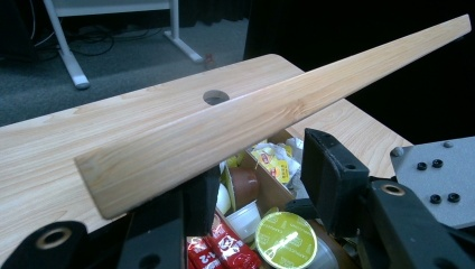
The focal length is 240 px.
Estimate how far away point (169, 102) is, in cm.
42.8
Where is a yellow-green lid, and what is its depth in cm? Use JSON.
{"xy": [286, 238], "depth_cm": 20.6}
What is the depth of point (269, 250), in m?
0.198
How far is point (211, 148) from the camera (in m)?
0.066
